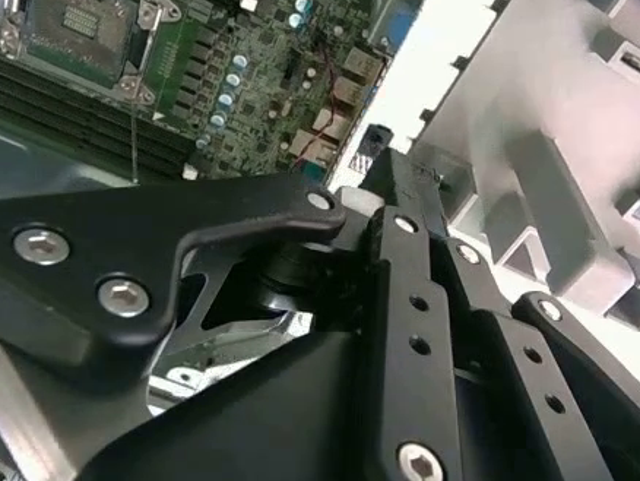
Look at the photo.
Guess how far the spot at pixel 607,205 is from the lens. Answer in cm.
Approximately 38.3 centimetres.
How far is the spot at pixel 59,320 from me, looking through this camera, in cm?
I'd estimate 7.0 centimetres.
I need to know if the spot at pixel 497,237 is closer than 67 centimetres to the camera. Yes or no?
yes
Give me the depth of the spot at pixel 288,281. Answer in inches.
Approximately 4.5 inches.
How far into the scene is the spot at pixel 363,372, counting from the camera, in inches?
It's roughly 3.2 inches from the lens.
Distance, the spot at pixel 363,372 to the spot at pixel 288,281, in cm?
Roughly 3.6 centimetres.
